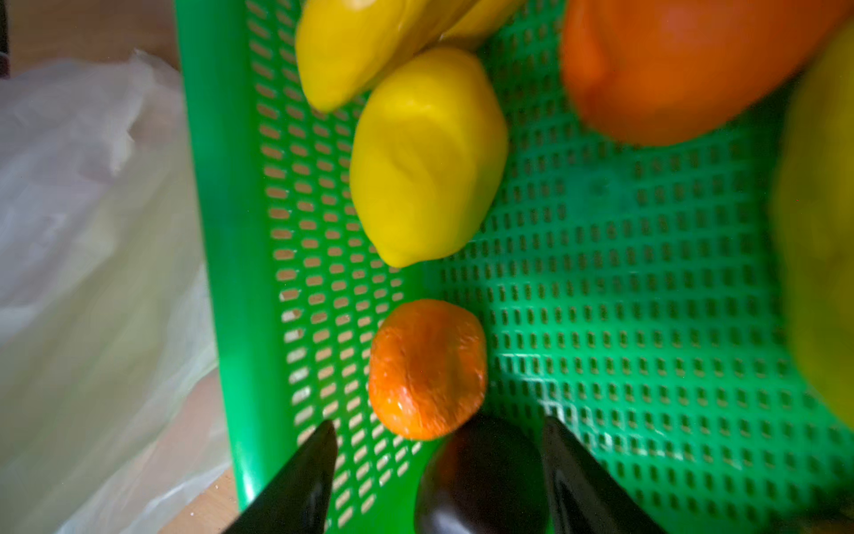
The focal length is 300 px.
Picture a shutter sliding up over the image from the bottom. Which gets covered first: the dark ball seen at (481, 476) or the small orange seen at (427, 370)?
the dark ball
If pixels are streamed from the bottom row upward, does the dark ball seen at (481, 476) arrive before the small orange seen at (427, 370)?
yes
